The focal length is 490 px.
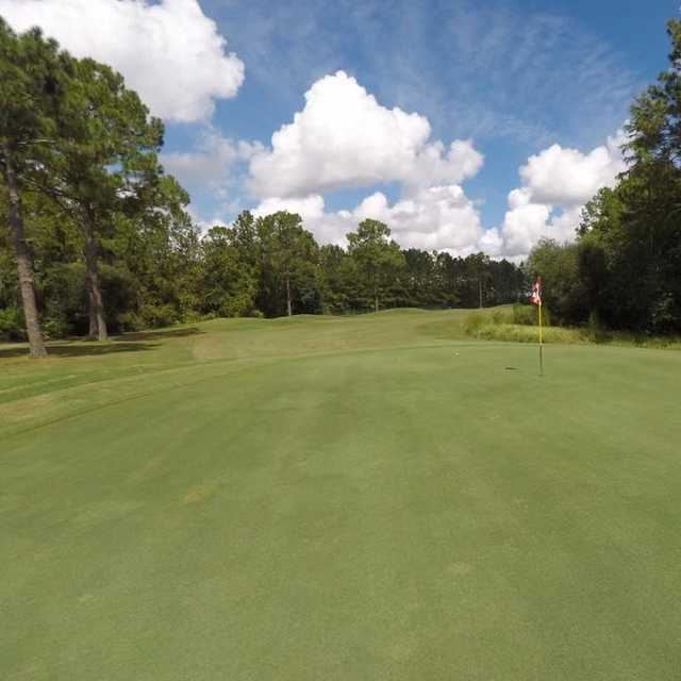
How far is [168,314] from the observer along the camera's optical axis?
5228 cm

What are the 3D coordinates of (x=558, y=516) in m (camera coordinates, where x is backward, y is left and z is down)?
(-4.30, -1.92, 1.56)

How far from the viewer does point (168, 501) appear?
205 inches

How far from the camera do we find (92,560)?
4090mm

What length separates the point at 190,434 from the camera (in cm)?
761

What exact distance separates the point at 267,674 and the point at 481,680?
118cm

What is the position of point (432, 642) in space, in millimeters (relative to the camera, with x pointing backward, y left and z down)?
(-2910, -550, 1804)

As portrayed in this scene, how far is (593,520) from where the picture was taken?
418 cm

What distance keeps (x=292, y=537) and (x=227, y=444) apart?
3053mm

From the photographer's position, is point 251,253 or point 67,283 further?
point 251,253

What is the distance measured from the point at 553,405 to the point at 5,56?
2109 cm

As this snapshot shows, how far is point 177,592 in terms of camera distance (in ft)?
11.6

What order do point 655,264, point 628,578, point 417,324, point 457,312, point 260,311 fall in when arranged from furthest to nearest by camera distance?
point 260,311, point 457,312, point 417,324, point 655,264, point 628,578

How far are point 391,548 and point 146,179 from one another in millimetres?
27633

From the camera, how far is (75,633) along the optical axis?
10.5 feet

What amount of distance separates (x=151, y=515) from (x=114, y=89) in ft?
94.6

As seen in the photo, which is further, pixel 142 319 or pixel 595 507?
pixel 142 319

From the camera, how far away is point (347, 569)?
369 centimetres

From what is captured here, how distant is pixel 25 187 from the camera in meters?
22.1

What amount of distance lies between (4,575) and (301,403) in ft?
18.3

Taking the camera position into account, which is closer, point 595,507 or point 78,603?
point 78,603

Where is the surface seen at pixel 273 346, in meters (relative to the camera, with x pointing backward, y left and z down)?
(-23.56, 3.22, 0.28)

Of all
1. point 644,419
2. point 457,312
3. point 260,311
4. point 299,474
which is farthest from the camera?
point 260,311
